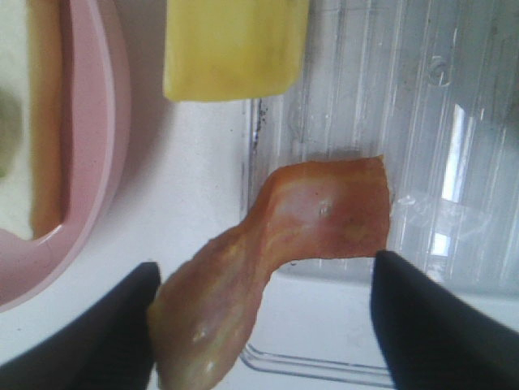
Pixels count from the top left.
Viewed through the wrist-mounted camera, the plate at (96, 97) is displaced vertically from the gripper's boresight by 4 cm up.
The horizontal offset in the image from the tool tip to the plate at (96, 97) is 6 cm to the left.
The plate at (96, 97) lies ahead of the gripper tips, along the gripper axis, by 6 cm.
